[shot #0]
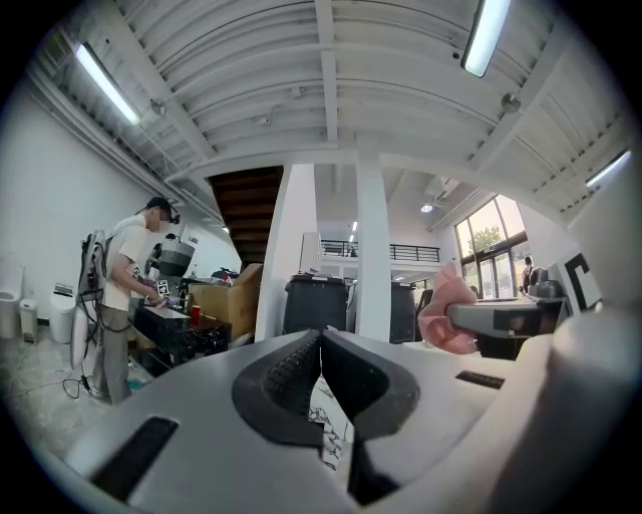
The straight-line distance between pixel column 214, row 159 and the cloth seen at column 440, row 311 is 252.9 cm.
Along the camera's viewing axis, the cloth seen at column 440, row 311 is 15.0 cm out.
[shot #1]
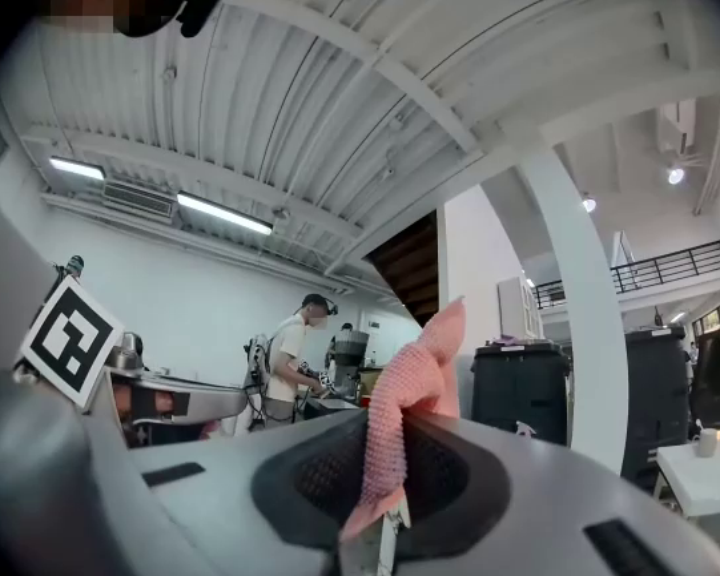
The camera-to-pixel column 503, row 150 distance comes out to 110.6 cm.
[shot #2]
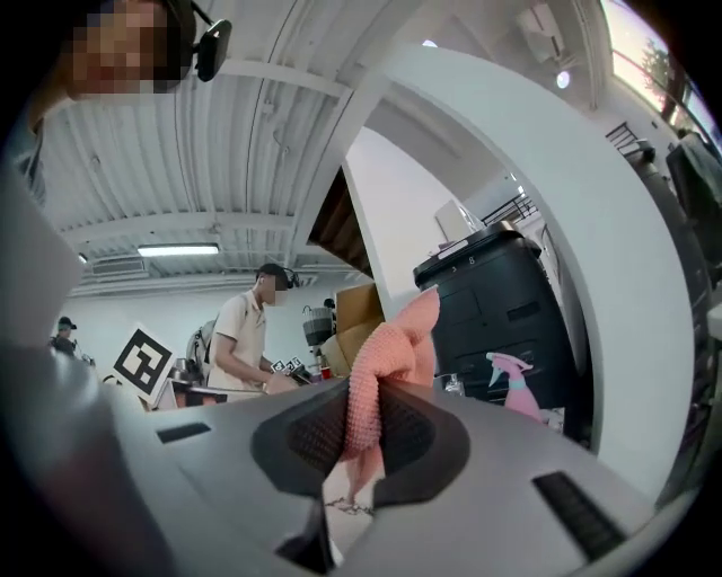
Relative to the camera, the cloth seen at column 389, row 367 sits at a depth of 10.1 cm.
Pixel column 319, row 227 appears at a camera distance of 242.6 cm.
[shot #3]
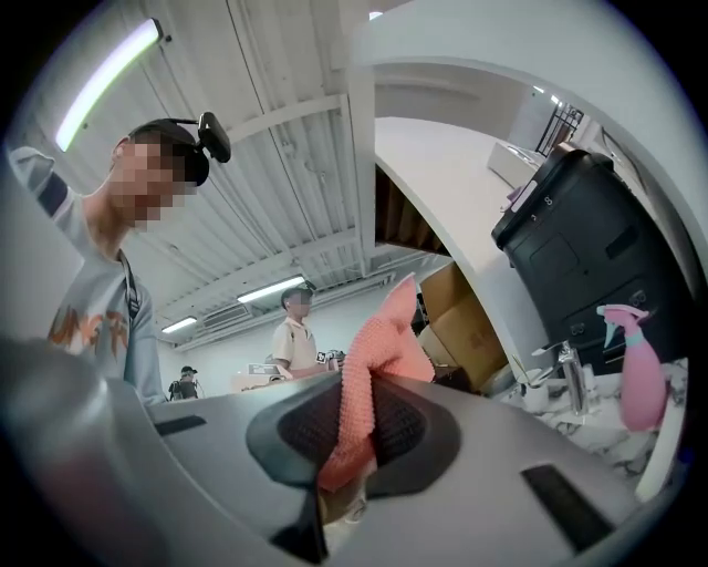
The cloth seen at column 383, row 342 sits 10.4 cm from the camera.
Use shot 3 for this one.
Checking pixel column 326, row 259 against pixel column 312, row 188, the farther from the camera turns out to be pixel column 326, row 259.
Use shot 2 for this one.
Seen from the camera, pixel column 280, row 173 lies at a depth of 152.6 cm.
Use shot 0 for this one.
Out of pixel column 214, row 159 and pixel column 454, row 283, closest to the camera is pixel column 454, row 283.
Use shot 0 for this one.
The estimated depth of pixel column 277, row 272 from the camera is 144.3 cm.
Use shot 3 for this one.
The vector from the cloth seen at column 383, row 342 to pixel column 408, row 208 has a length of 235.4 cm.
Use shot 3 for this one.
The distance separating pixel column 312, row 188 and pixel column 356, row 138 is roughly 77.1 cm.
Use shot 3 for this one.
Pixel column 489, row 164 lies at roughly 115.4 cm from the camera.
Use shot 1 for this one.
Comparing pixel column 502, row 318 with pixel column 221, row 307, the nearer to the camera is pixel column 502, row 318.
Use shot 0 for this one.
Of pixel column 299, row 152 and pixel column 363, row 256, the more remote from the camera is pixel column 299, row 152.
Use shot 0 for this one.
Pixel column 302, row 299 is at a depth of 126.2 cm.
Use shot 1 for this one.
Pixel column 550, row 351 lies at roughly 75.0 cm from the camera.
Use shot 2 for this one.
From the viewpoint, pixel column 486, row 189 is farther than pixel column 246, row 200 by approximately 225.0 cm.
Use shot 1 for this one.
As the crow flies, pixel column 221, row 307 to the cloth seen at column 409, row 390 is 364.7 cm.
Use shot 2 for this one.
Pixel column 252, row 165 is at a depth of 132.1 cm.
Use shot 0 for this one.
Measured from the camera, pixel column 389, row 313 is 93.8 cm away.
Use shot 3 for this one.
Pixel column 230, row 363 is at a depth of 302.4 cm.
